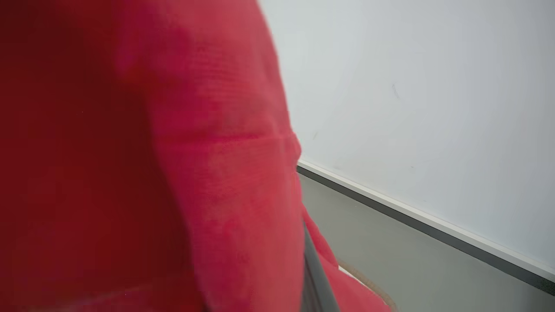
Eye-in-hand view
[request] what depth is the point at (474,218) at
[A] 0.476 m
[B] 0.307 m
[C] 0.739 m
[reply] A
[request] How far away from the viewer does the point at (470,134) sit?
[A] 0.798 m
[B] 0.397 m
[reply] B
[request] Can you estimate how far the point at (301,43) is from the point at (470,134)?
[A] 0.214 m
[B] 0.439 m
[C] 0.901 m
[reply] B
[request] Camera distance of the point at (424,64)?
[A] 2.810 m
[B] 1.451 m
[C] 0.749 m
[D] 0.387 m
[reply] D
